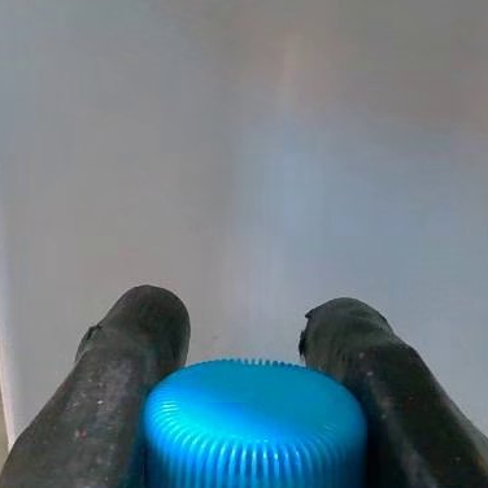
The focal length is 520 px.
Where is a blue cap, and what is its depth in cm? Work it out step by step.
Position in the image: (257, 441)
Opposite edges: (147, 464), (362, 464)
Apparent size = 362 - 147 = 215 px
True size ≈ 2.6 cm
Depth = focal length × true size / apparent size = 520 × 2.6 / 215 = 6.3 cm
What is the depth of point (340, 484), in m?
0.061
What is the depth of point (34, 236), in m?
0.120
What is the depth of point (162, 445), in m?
0.061
